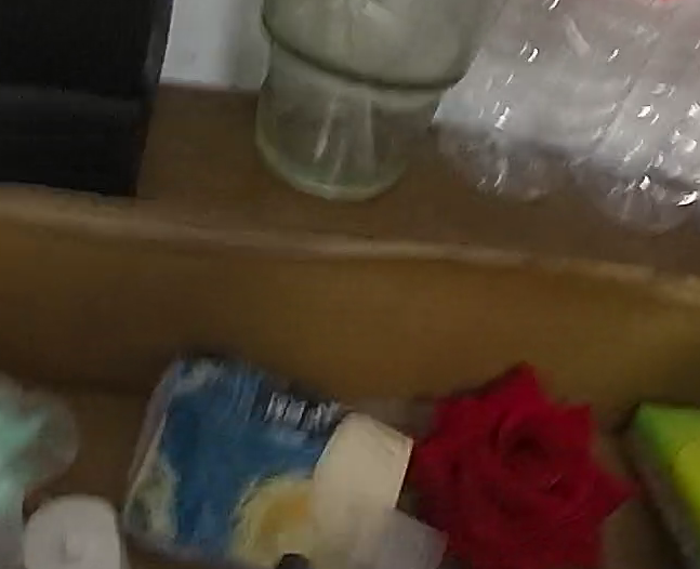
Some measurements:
Tell me how far into the scene the spot at pixel 457,148 sits, measured from the camera. (in millimeters) Answer: About 330 mm from the camera.
what depth is the spot at pixel 2,472 at
(in millimeters) Answer: Roughly 147 mm from the viewpoint.
Please tell me whether the spot at pixel 93,266 or the spot at pixel 337,76 is farther from the camera. Answer: Farther: the spot at pixel 337,76
I'd like to know the distance between the spot at pixel 2,472 and the spot at pixel 487,82. (in millimeters) Answer: Around 222 mm, point to point.
